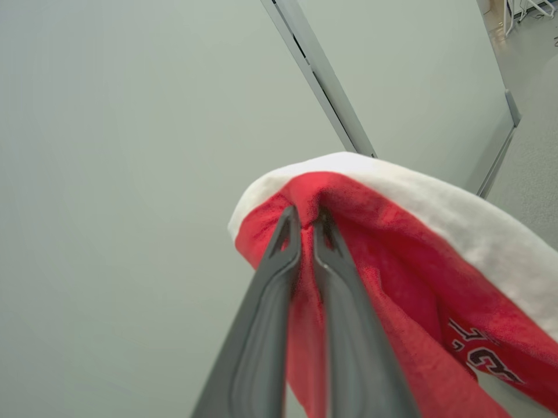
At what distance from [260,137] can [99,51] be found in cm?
26.2

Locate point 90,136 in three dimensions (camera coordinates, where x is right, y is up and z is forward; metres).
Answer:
(-0.243, 0.095, 0.374)

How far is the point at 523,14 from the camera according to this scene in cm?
280.6

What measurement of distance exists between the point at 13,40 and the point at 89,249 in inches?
10.38

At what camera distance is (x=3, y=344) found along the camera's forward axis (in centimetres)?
33.2

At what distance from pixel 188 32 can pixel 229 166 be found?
8.56 inches

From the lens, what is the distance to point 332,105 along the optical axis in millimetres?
630

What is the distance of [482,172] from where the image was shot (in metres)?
0.97

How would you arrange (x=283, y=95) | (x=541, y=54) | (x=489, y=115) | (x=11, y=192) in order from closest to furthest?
(x=11, y=192), (x=283, y=95), (x=489, y=115), (x=541, y=54)

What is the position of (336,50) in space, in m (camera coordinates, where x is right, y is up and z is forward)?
(0.129, 0.352, 0.602)

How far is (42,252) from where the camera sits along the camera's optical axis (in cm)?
35.1

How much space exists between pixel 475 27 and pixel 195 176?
3.898 ft

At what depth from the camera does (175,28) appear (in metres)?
0.42

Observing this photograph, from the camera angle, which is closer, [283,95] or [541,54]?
[283,95]

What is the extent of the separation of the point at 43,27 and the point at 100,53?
0.211ft

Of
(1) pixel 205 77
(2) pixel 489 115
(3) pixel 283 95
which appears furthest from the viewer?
(2) pixel 489 115

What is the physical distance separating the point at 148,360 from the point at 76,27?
0.46 meters

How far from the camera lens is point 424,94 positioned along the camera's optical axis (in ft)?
2.56

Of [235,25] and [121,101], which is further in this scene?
[235,25]

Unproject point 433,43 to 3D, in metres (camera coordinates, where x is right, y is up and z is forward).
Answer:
(0.476, 0.511, 0.809)

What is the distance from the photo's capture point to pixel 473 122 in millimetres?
942

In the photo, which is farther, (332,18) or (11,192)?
(332,18)

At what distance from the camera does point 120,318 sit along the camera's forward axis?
40.2cm
